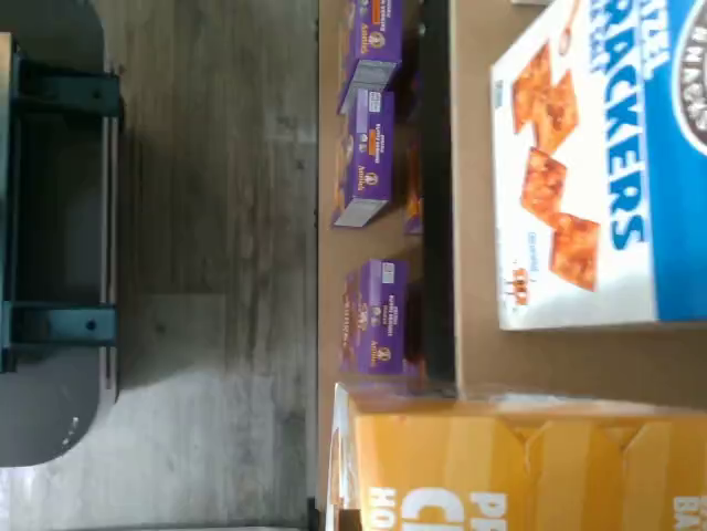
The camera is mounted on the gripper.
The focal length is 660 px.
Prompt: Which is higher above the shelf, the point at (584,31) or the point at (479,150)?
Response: The point at (584,31) is higher.

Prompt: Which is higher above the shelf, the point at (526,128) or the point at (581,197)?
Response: It's the point at (581,197).

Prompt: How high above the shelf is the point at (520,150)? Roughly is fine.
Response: Its height is 4 centimeters.

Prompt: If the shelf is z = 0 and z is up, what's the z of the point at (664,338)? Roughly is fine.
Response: Its height is 0 centimeters.

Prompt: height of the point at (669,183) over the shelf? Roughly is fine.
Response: It's 14 centimeters up.

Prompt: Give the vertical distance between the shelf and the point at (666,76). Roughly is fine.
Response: It's 14 centimeters up.

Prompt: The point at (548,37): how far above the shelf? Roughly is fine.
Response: Its height is 7 centimeters.

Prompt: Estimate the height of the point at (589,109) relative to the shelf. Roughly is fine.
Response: It's 10 centimeters up.

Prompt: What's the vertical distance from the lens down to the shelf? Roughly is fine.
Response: It's 33 centimeters up.

